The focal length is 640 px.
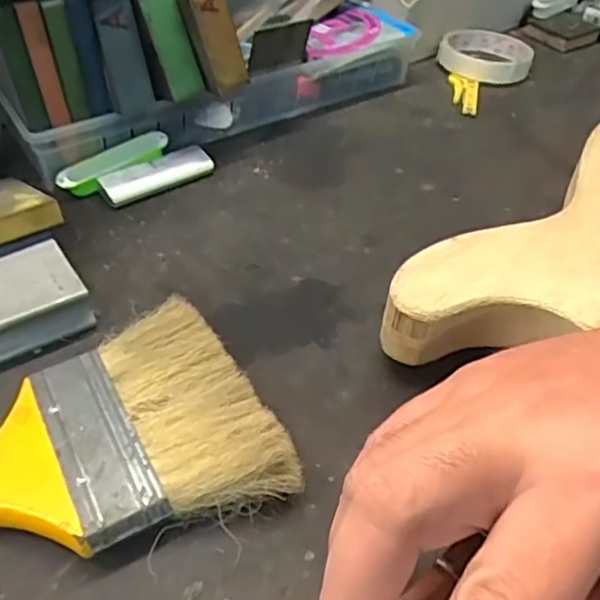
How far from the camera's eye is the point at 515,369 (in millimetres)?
207

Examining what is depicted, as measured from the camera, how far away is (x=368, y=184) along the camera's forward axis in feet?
1.537

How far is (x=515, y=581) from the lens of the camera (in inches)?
6.22

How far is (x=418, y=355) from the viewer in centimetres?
31.9

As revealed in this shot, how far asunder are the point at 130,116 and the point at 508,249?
0.261m

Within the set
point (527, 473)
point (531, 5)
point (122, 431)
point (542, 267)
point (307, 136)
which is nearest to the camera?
point (527, 473)

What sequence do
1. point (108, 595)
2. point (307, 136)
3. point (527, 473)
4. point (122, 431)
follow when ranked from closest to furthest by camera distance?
point (527, 473) < point (108, 595) < point (122, 431) < point (307, 136)

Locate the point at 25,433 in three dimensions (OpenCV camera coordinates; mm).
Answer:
(-122, 59, 283)

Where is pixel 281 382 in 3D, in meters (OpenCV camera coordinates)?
(-0.010, 0.043, 0.333)

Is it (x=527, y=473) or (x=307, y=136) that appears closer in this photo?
(x=527, y=473)

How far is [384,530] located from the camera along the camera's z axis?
0.160m

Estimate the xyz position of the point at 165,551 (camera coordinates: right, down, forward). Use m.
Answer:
(-0.056, 0.105, 0.265)

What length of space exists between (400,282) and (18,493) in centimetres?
19.5

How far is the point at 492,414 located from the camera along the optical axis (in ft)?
0.608

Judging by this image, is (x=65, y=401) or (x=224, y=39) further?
(x=224, y=39)

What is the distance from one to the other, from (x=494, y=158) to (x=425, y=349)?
0.834ft

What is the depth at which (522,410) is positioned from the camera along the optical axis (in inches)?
7.19

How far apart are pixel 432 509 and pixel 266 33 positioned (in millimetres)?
383

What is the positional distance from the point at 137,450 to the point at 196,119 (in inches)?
11.52

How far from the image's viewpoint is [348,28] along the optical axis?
55.7cm

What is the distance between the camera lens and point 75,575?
0.258 m

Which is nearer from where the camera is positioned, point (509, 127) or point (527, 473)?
point (527, 473)

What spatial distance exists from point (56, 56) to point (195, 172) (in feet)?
0.380
